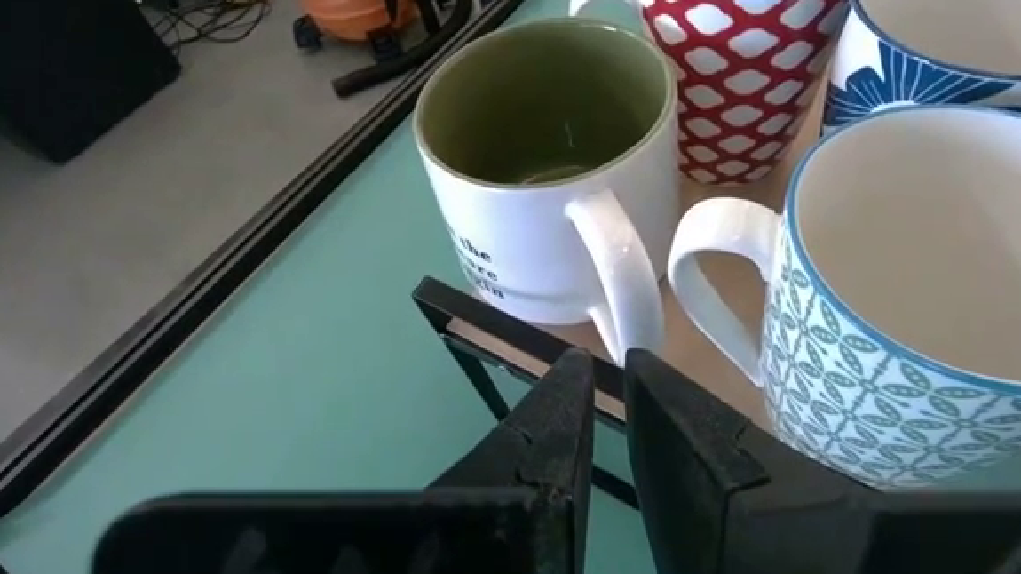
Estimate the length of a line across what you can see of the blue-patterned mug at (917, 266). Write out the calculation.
Actual span ~ 8.6 cm
Edge pixels: (845, 128), (1015, 452)
Apparent span = sqrt((1015 - 845)**2 + (452 - 128)**2) = 366 px
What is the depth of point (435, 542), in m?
0.035
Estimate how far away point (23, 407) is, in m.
1.460
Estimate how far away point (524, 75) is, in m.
0.240
